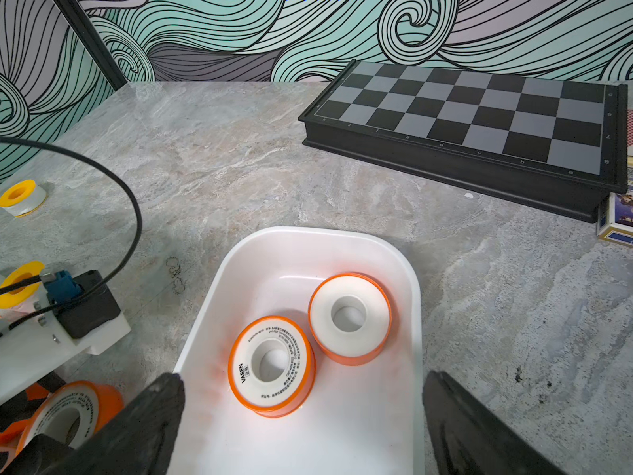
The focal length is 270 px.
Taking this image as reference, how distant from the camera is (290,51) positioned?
20.28 inches

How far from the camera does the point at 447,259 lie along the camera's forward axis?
0.283 metres

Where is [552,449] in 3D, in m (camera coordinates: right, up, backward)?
(0.160, -0.134, -0.194)

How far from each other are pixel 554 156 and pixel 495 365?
21.0 cm

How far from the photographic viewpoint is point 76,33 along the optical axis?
573mm

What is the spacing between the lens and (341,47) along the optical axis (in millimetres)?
488

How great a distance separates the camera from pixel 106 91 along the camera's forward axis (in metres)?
0.660

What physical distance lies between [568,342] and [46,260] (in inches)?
23.32

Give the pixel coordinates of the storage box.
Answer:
[323,231]

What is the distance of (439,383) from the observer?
9.3 centimetres

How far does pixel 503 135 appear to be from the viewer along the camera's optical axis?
0.318 m

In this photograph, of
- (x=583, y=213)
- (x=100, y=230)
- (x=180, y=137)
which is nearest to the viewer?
(x=583, y=213)

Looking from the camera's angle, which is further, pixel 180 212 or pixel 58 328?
pixel 180 212

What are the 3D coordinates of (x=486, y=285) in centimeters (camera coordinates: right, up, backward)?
(15.9, -4.2, -26.4)

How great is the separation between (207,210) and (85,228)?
0.632 feet

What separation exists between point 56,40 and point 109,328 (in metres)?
0.722

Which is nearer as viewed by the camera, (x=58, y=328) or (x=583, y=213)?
(x=58, y=328)

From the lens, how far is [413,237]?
302 millimetres
